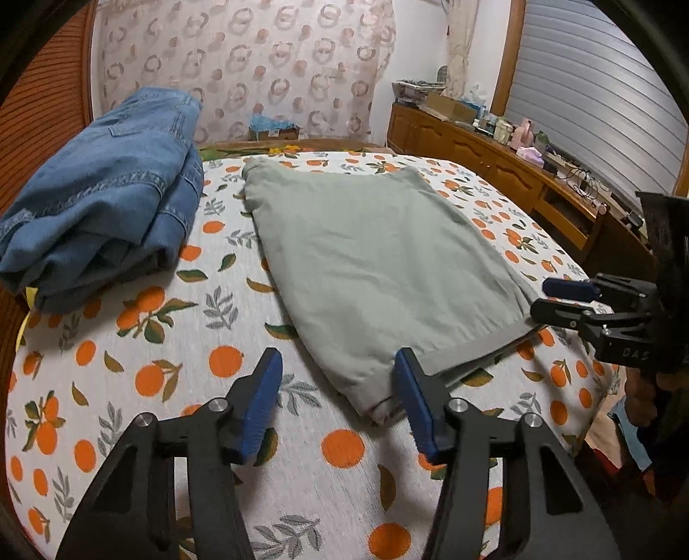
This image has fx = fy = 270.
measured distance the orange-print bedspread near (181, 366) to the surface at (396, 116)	2323 mm
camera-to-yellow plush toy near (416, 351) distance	no yellow plush toy in view
